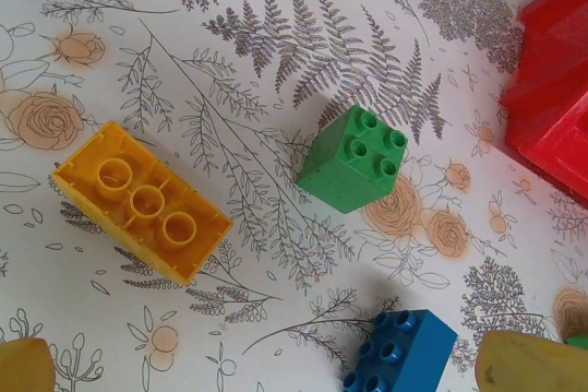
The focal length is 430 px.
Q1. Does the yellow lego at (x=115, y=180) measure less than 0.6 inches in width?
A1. No

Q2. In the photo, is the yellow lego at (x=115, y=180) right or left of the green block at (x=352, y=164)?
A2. Left

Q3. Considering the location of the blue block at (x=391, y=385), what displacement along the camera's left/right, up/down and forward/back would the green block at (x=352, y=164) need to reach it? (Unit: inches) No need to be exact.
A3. Right 1 inch, then down 4 inches, then back 1 inch

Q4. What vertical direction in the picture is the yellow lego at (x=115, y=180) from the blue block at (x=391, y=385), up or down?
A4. Up

